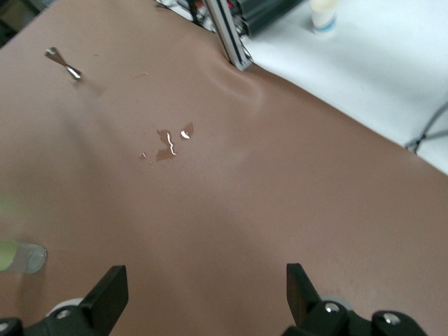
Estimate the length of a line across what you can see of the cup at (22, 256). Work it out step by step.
True span ≈ 7.4 cm
Edge pixels: (21, 272), (23, 242)
Span in the image = √((23 - 21)² + (272 - 242)²) = 30 px
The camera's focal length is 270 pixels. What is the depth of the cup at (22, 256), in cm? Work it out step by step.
Depth = focal length · true span / span in the image = 270 · 7.4 / 30 = 66.6 cm
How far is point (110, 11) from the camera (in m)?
1.14
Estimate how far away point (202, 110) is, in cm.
74.3
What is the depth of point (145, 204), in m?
0.68
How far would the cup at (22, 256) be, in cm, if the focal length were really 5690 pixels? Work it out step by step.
Depth = focal length · true span / span in the image = 5690 · 7.4 / 30 = 1403.5 cm
